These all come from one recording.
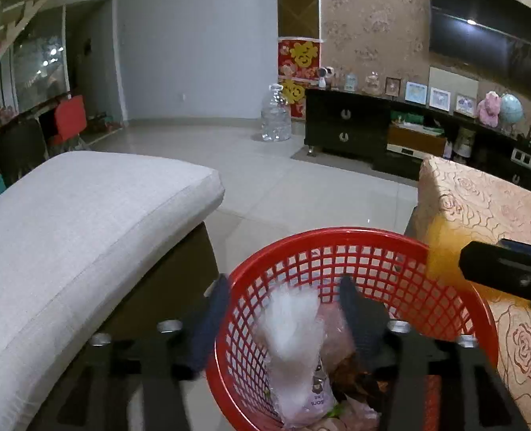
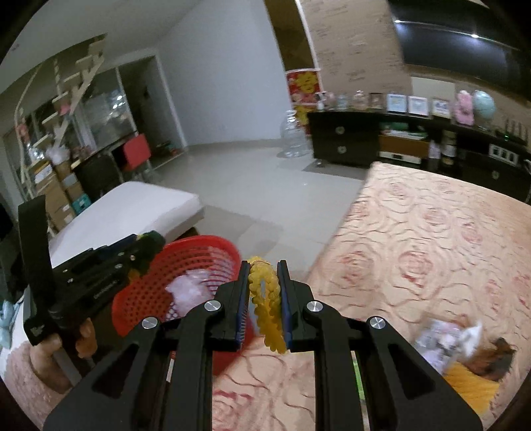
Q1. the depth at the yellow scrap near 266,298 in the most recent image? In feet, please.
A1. 0.3 feet

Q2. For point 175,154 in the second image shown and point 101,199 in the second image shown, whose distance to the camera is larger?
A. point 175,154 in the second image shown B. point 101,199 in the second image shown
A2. A. point 175,154 in the second image shown

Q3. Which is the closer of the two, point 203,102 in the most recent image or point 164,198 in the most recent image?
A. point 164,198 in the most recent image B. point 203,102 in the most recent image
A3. A. point 164,198 in the most recent image

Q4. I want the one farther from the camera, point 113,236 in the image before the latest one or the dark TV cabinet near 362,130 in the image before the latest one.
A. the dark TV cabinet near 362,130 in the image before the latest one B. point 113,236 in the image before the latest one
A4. A. the dark TV cabinet near 362,130 in the image before the latest one

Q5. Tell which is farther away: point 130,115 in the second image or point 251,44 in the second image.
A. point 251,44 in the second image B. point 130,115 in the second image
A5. B. point 130,115 in the second image

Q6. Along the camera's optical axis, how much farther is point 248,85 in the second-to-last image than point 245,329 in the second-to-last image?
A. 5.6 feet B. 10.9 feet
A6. A. 5.6 feet

